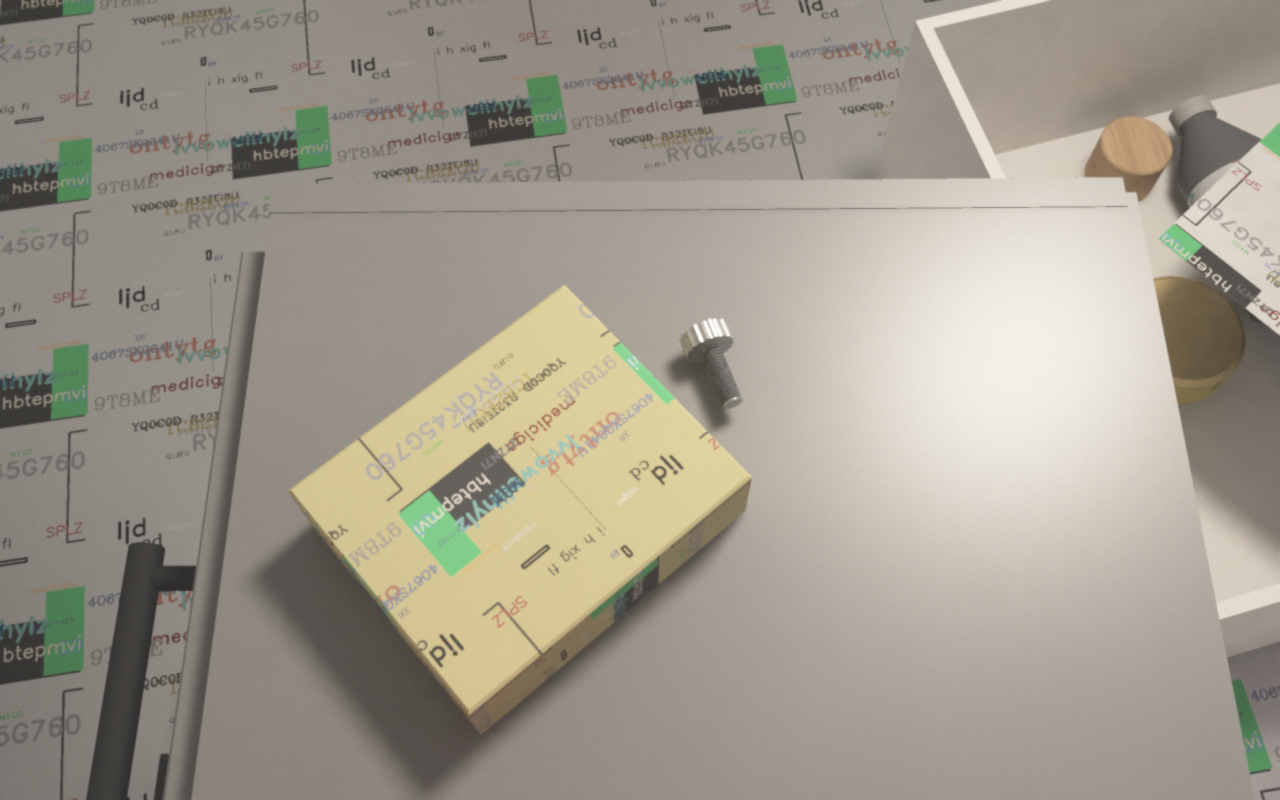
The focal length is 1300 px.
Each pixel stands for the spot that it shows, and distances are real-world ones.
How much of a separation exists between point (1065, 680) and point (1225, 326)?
24.31 inches

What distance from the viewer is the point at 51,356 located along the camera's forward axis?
0.91 metres

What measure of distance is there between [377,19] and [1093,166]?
56.0cm

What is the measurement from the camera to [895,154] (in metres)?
0.91

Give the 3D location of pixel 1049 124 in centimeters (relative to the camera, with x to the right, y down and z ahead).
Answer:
(30.0, -20.2, 95.6)

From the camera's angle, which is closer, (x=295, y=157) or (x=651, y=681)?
(x=651, y=681)

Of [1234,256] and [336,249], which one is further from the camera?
[1234,256]

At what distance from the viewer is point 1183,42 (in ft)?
2.98

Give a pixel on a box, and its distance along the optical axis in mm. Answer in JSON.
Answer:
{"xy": [523, 504], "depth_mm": 329}

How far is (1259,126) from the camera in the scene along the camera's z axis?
3.222ft

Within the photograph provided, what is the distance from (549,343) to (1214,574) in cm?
63.9

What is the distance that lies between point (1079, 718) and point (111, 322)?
77.6 cm

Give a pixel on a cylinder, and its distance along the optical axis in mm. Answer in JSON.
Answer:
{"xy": [1131, 154], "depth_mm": 923}

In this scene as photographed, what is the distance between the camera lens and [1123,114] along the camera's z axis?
974mm

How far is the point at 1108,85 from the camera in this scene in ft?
3.06

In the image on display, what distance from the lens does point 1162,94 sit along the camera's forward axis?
96.4 cm

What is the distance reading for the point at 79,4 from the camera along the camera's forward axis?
3.423 feet

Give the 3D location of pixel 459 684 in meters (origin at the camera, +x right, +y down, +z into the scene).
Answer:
(-0.043, 0.068, 0.310)

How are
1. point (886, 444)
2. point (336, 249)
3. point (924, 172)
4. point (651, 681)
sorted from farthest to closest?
point (924, 172)
point (336, 249)
point (886, 444)
point (651, 681)
